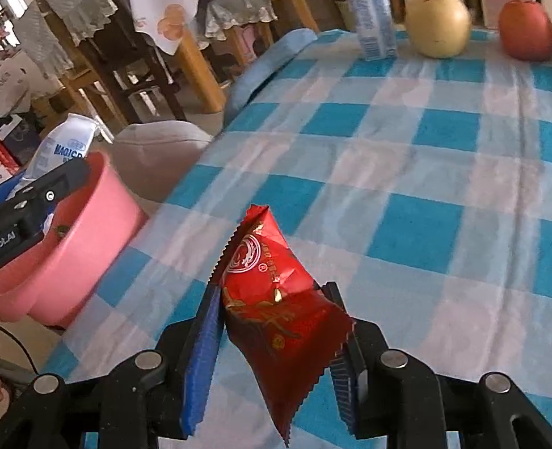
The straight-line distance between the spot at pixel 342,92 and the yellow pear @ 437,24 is 13.6 cm.
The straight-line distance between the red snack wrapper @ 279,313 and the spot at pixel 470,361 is 12.0 cm.
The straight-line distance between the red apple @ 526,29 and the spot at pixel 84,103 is 210.9 cm.
